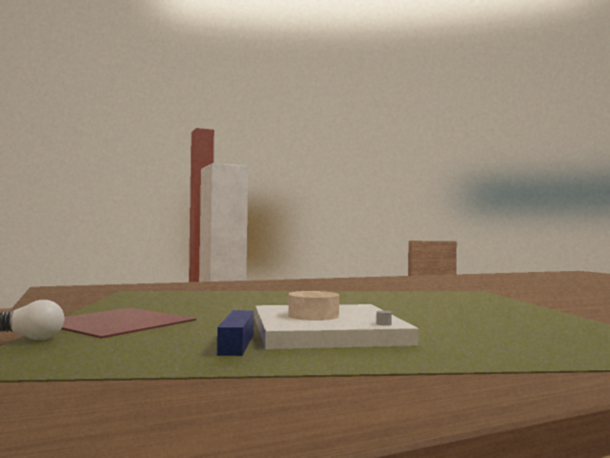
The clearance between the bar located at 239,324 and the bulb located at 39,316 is 13.2 cm.
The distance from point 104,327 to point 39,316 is 6.4 cm.
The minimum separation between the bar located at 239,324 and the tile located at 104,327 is 7.1 cm.
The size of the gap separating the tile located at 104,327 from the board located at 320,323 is 5.8 cm.
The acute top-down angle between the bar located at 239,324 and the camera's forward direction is 0 deg.
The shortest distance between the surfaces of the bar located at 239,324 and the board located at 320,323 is 0.6 cm.
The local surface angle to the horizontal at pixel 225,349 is 90 deg.
